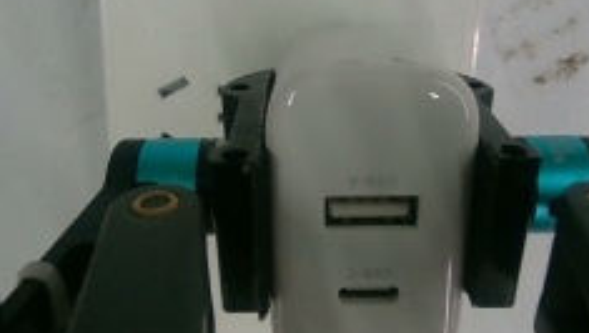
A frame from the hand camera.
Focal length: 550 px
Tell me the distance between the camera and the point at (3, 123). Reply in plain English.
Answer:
6.4 in or so.
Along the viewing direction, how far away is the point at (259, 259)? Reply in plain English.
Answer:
Maybe 3.5 in.
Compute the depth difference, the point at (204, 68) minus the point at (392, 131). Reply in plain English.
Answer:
About 1.6 in further away.
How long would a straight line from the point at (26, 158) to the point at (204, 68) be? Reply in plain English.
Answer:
About 3.0 in.
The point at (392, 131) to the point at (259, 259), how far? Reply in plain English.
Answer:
They're about 1.2 in apart.
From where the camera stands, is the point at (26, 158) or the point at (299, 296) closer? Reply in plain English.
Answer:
It looks like the point at (299, 296) is nearer.
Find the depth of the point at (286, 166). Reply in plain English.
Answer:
It's about 3.4 in away.
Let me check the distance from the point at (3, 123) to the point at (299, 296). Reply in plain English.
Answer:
Roughly 4.6 in.
